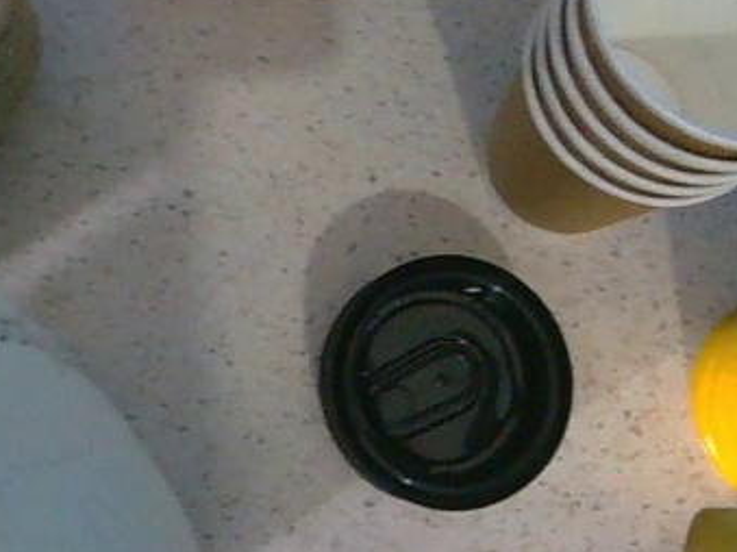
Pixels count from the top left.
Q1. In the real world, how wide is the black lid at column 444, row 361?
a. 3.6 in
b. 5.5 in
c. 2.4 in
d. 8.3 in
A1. a.

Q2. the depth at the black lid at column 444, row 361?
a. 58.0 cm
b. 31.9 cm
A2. b.

